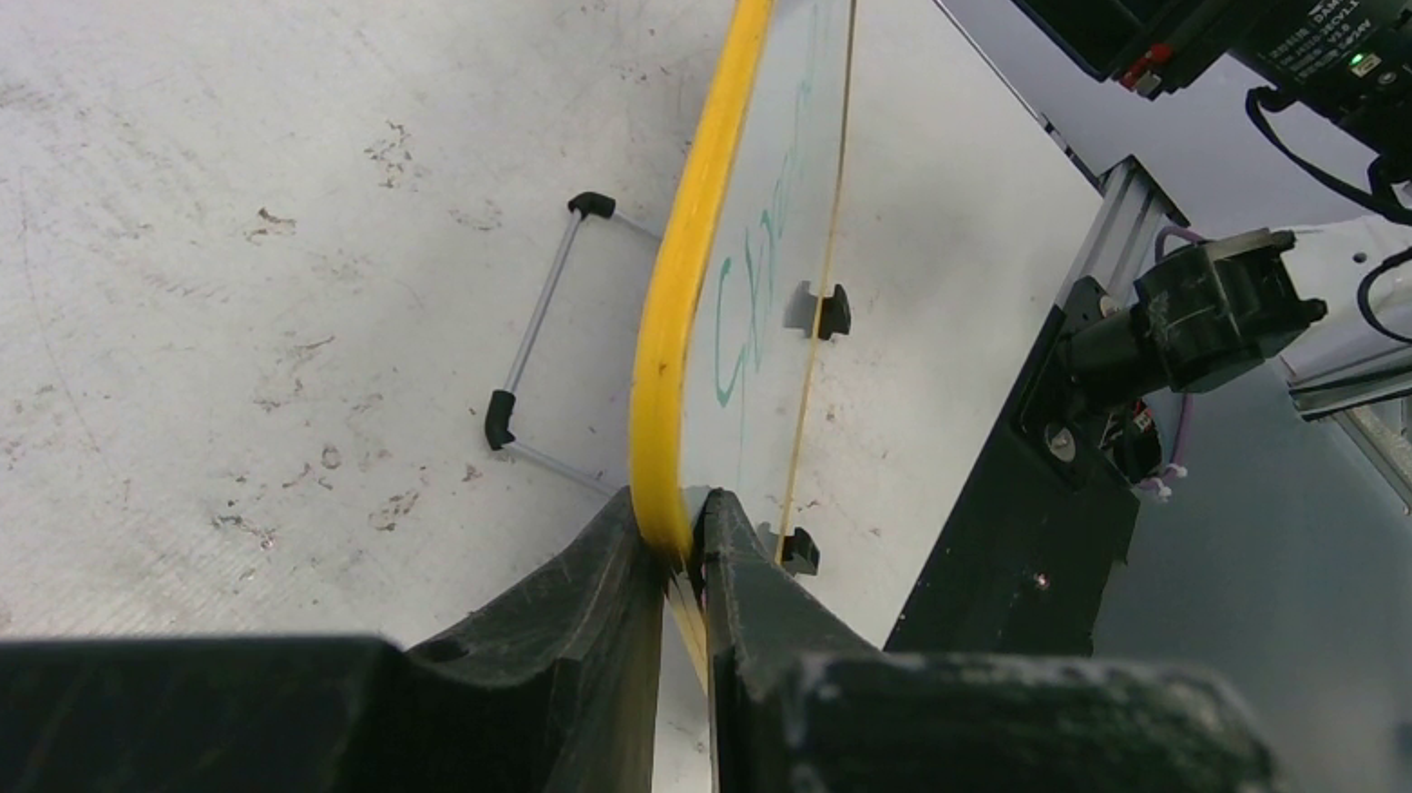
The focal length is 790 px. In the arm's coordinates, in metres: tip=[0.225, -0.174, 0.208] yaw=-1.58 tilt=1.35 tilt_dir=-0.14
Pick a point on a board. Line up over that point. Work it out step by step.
Board: pixel (701, 341)
Spot straight below the gripper: (441, 642)
Offset right in the picture ≈ -0.017 m, ignoring height (the point only appears right of the landing spot because of the viewpoint)
Offset up in the picture ≈ 0.011 m
Picture right, in the arm's axes = (cos(yaw), sin(yaw)) = (cos(-1.58), sin(-1.58)) = (-0.009, -1.000)
Picture up, in the arm's axes = (-sin(yaw), cos(yaw)) = (1.000, -0.009)
Move = offset right × picture right + offset up × picture up = -0.017 × (-0.009, -1.000) + 0.011 × (1.000, -0.009) = (0.011, 0.017) m
Goal = tip + move = (0.225, -0.174) + (0.011, 0.017) = (0.236, -0.157) m
Distance to move = √(0.011² + 0.017²) = 0.02025 m
Lined up already (within 0.02 m)? 0.02025 ≥ 0.02, so no
